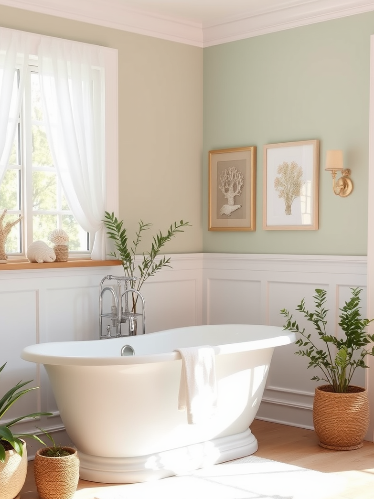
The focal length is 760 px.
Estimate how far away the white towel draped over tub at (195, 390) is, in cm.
377.3
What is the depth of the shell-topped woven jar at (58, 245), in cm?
453.5
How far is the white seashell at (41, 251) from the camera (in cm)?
441.8
